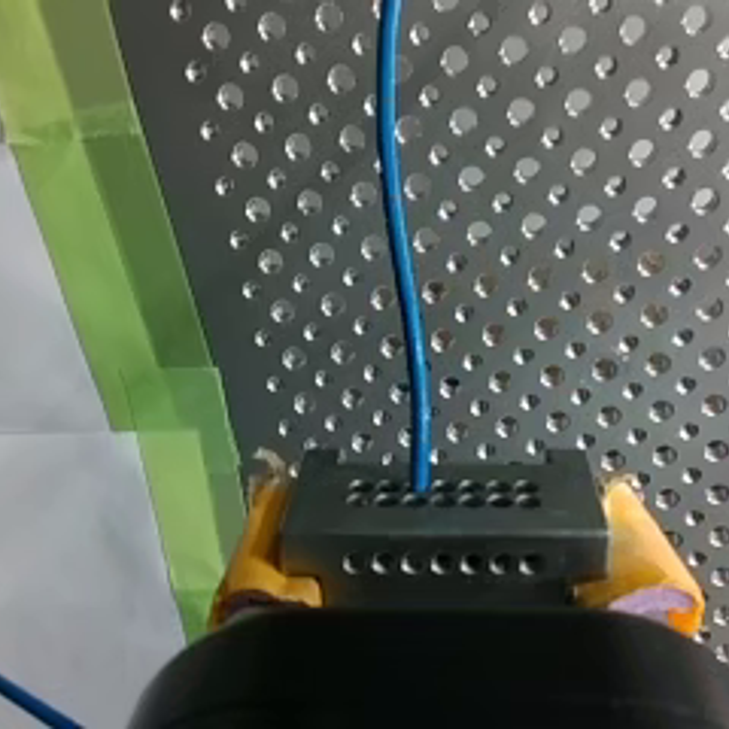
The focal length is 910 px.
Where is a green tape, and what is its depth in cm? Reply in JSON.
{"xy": [47, 37], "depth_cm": 31.9}
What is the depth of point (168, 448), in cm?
38.3
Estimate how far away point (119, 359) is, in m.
0.367
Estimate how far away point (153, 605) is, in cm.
42.1
